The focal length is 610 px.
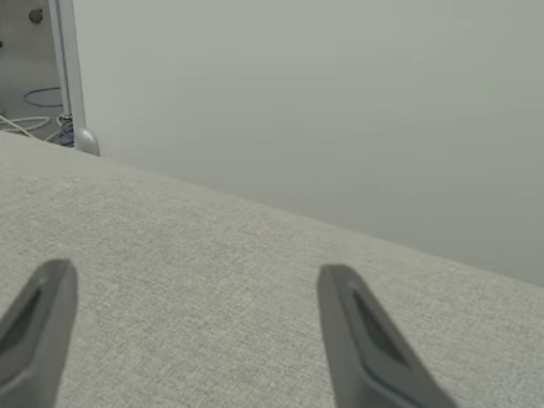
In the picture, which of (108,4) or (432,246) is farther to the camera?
(108,4)

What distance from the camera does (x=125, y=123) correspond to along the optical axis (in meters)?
0.774

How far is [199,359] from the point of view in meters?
0.248

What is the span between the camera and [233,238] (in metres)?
0.348

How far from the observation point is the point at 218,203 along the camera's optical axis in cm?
39.6

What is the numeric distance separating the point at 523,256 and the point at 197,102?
366mm

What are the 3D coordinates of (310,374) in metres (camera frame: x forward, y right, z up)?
(0.247, 0.015, -0.069)

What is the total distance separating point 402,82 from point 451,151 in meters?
0.074

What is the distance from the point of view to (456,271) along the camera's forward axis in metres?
0.342

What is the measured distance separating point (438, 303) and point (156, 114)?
508 millimetres

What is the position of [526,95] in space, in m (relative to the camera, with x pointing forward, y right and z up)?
(0.507, 0.195, 0.083)

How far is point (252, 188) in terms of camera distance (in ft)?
2.277

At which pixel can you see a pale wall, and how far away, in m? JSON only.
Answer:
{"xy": [497, 29], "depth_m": 0.500}

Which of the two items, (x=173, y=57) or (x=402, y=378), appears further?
(x=173, y=57)

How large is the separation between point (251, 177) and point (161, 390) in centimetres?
46.9

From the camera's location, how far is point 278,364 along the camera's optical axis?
250mm

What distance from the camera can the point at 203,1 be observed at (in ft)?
2.091
